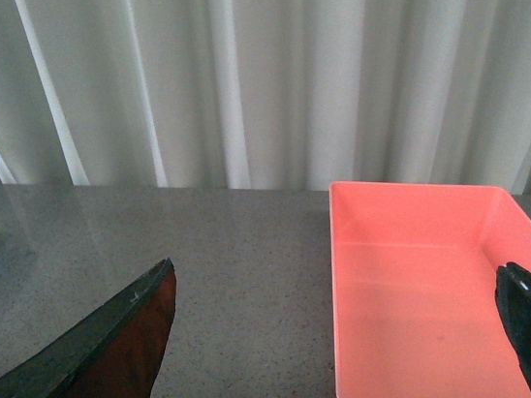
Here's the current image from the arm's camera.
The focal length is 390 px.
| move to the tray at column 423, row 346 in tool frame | Right 13.2 centimeters, then down 30.1 centimeters, then forward 20.7 centimeters. |
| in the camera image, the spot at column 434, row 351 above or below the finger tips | Below. |
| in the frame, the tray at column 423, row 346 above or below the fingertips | Below. |
